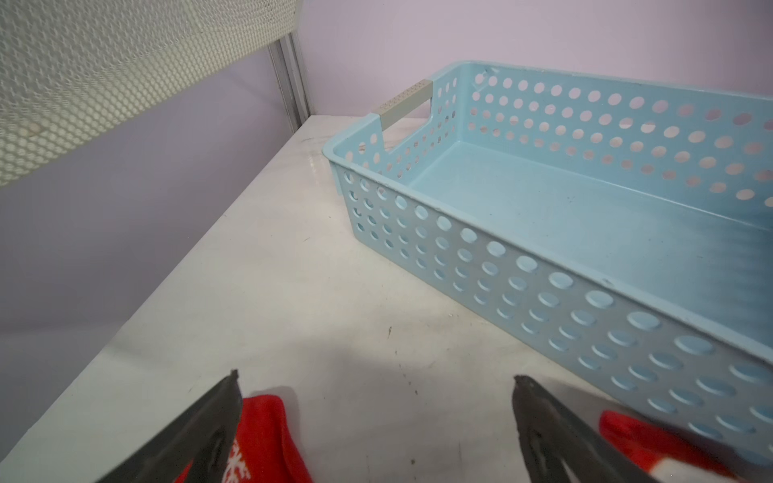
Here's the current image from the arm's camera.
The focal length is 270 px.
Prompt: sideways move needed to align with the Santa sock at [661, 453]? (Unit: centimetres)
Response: 13.6 cm right

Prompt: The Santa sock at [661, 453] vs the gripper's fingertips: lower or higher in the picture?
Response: lower

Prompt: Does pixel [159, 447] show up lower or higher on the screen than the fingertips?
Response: lower

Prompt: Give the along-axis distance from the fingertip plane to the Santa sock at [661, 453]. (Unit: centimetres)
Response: 1.0 cm

